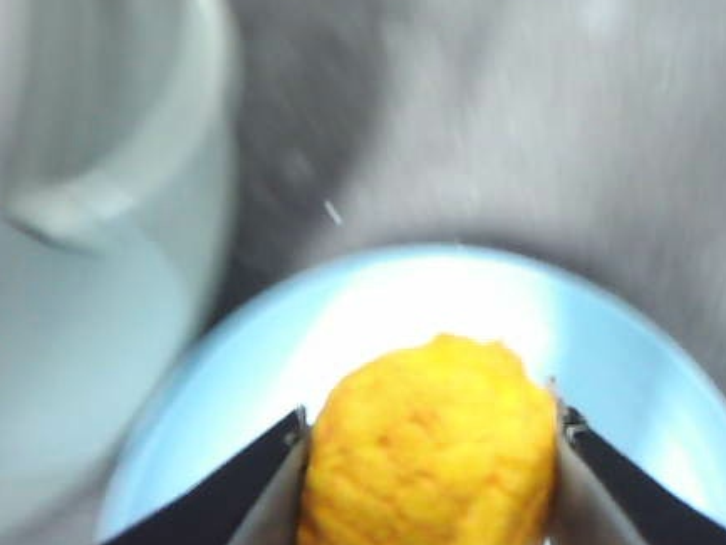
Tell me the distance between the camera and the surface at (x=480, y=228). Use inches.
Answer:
Approx. 10.1 inches
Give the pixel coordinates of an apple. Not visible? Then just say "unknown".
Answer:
unknown
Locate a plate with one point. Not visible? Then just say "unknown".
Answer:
(x=666, y=431)
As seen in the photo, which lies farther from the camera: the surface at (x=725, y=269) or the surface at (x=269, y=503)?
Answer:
The surface at (x=725, y=269)
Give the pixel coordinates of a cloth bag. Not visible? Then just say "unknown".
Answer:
unknown
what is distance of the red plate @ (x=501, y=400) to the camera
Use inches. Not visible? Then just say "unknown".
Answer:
unknown
